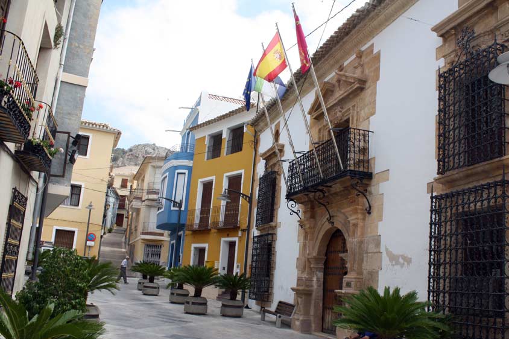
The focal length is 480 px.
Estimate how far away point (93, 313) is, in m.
8.082
